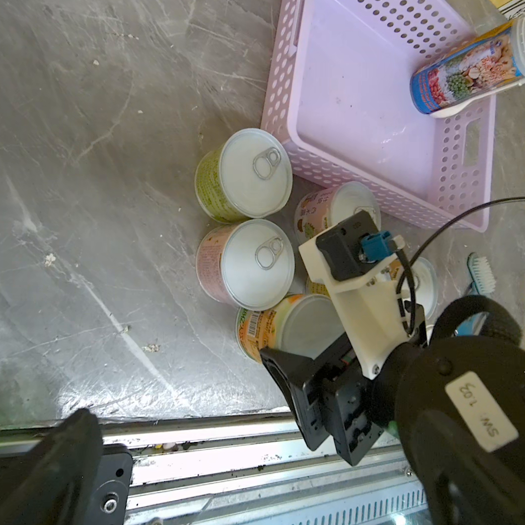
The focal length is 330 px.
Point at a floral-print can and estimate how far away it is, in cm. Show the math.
Pixel: (503, 55)
Edge pixels: (468, 42), (488, 92)
Size in the image = √((488 − 468)² + (92 − 42)²) = 54 px
True size ≈ 6.7 cm
Distance = focal length × true size / size in the image = 330 × 6.7 / 54 = 40.9 cm
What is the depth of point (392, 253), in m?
0.218
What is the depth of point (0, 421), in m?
0.247
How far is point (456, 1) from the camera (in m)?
0.599
